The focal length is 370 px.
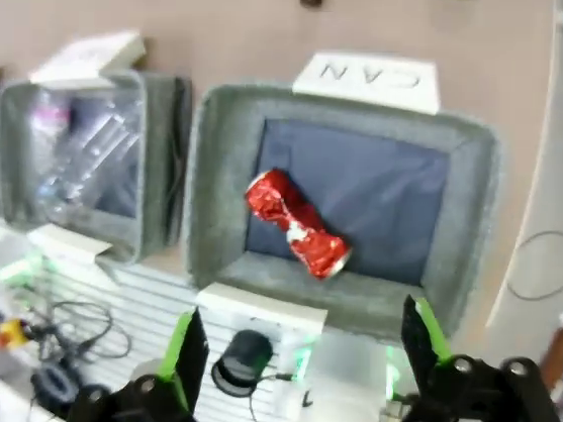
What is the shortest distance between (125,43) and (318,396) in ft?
1.673

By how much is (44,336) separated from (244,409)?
1.709ft

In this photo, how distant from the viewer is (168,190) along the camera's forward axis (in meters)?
0.420

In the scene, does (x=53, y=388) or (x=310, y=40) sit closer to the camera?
(x=310, y=40)

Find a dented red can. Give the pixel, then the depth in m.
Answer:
(297,226), 0.383 m

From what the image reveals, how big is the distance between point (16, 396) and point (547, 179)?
6.194 feet

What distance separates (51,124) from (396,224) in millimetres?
471

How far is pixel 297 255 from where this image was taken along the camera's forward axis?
396mm

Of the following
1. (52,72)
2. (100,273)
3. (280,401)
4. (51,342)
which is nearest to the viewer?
(52,72)

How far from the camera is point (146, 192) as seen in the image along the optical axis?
0.375 meters

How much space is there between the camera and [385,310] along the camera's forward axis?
392 mm

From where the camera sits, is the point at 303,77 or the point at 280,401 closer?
the point at 303,77

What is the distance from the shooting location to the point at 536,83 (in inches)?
13.45

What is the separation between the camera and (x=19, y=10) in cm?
47.8

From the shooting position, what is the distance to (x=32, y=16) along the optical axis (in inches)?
18.63

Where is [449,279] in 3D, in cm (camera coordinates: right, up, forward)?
(18.1, -7.2, 36.6)

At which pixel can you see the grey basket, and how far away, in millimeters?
(471, 145), 343 millimeters

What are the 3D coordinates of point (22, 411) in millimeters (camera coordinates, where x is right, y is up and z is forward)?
(-738, -554, 744)

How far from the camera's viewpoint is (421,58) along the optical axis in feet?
1.214
